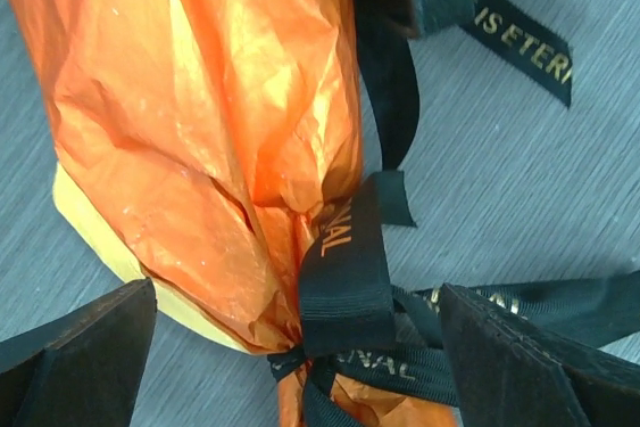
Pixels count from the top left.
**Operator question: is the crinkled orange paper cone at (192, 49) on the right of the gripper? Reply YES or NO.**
NO.

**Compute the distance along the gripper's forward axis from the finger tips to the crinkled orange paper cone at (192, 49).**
Still 0.050 meters.

